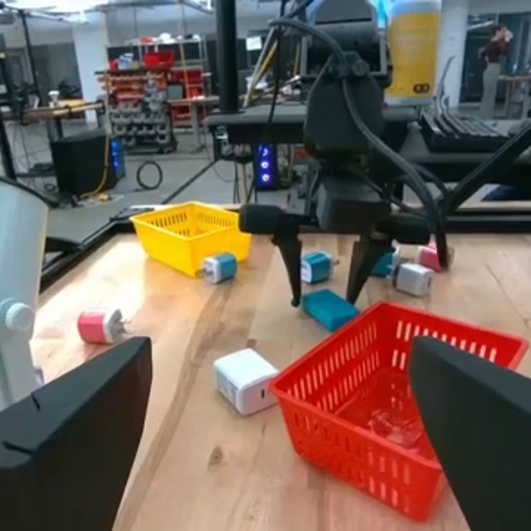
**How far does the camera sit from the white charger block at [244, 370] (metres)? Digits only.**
0.364

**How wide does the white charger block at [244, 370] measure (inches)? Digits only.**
1.8

